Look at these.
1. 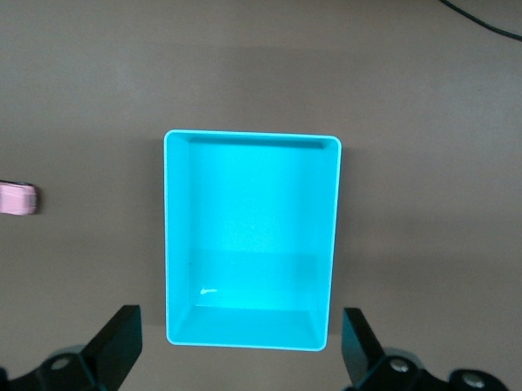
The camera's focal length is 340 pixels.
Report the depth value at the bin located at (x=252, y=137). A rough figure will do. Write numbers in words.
Twenty inches.
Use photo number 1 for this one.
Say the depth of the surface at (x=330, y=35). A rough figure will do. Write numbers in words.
Twenty inches.
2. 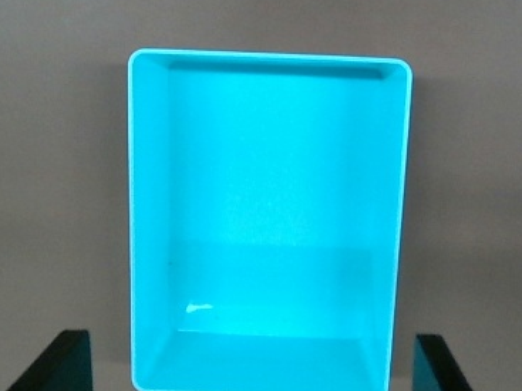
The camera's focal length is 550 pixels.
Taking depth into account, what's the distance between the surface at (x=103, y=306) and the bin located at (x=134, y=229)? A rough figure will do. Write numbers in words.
Seven inches.
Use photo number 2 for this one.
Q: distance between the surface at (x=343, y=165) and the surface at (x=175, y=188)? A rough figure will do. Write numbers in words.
Seven inches.
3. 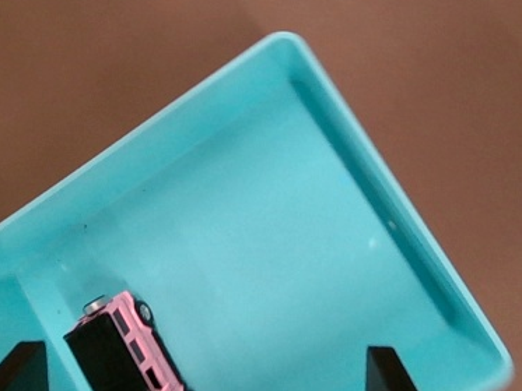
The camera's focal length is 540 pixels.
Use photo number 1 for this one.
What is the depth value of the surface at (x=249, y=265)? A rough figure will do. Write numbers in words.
Twenty-three inches.
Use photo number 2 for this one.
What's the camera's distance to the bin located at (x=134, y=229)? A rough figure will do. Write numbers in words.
Nineteen inches.
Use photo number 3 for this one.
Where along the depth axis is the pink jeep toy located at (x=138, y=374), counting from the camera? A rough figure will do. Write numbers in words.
Fifteen inches.
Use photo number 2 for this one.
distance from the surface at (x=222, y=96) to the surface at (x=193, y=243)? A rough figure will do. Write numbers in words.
Six inches.
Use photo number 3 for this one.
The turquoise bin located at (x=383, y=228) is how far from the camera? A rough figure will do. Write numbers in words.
Sixteen inches.
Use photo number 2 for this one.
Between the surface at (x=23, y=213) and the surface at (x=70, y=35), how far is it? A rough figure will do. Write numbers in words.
Eight inches.
